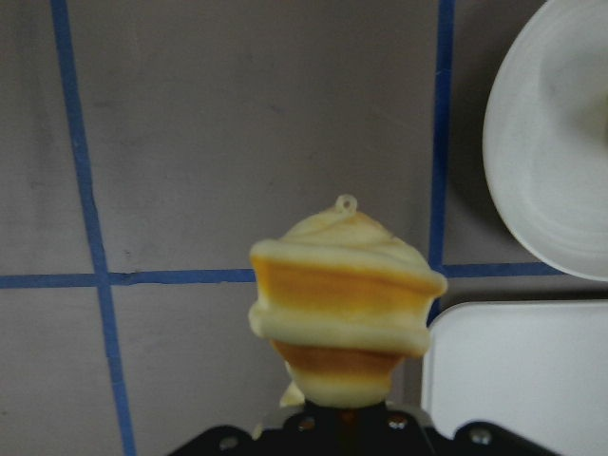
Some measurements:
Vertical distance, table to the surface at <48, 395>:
0.00 metres
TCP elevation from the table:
0.16 metres
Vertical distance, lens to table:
0.30 metres
